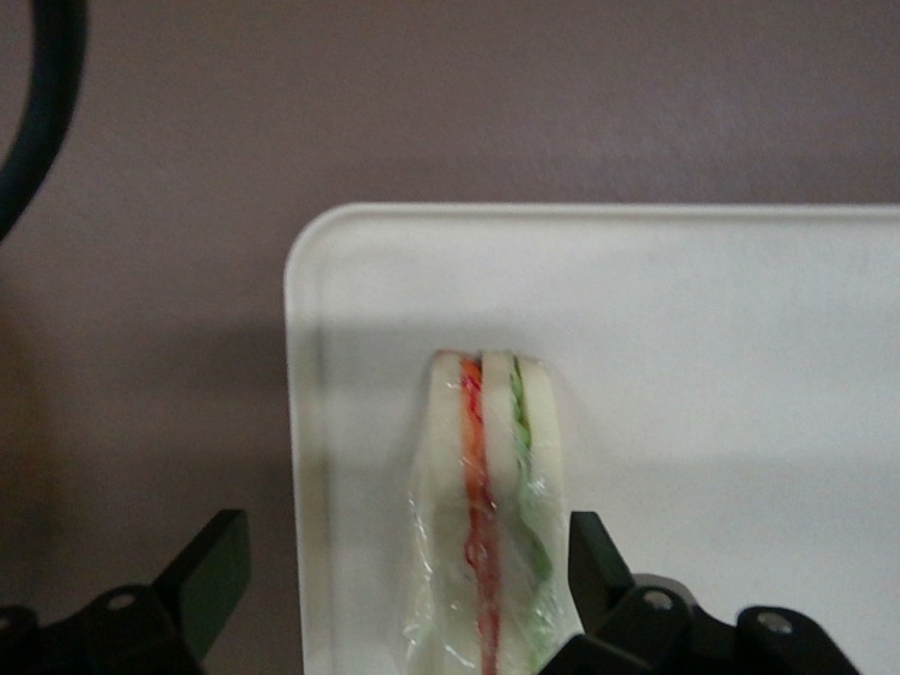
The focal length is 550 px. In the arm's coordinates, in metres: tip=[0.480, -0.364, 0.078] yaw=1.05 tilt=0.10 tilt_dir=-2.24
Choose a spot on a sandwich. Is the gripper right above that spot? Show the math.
Sandwich: at (487, 477)
Spot straight below the gripper: (428, 476)
Error right in the image ≈ 0.021 m
Error up in the image ≈ 0.001 m
Image right, in the arm's axes = (cos(yaw), sin(yaw)) = (cos(1.05), sin(1.05)) = (0.498, 0.867)
Image up, in the arm's axes = (-sin(yaw), cos(yaw)) = (-0.867, 0.498)
Move = error right × image right + error up × image up = 0.021 × (0.498, 0.867) + 0.001 × (-0.867, 0.498) = (0.010, 0.019) m
New position = tip + move = (0.480, -0.364) + (0.010, 0.019) = (0.490, -0.345) m
Length of the move = √(0.010² + 0.019²) = 0.021 m
Lined up (within 0.02 m)? 0.021 ≥ 0.02, so no
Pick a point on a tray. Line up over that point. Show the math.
Tray: at (703, 350)
Spot straight below the gripper: (428, 476)
Error right in the image ≈ 0.109 m
Error up in the image ≈ 0.039 m
Image right, in the arm's axes = (cos(yaw), sin(yaw)) = (cos(1.05), sin(1.05)) = (0.498, 0.867)
Image up, in the arm's axes = (-sin(yaw), cos(yaw)) = (-0.867, 0.498)
Move = error right × image right + error up × image up = 0.109 × (0.498, 0.867) + 0.039 × (-0.867, 0.498) = (0.020, 0.114) m
New position = tip + move = (0.480, -0.364) + (0.020, 0.114) = (0.500, -0.250) m
Length of the move = √(0.020² + 0.114²) = 0.116 m
Lined up to begin with (within 0.02 m)? 0.116 ≥ 0.02, so no
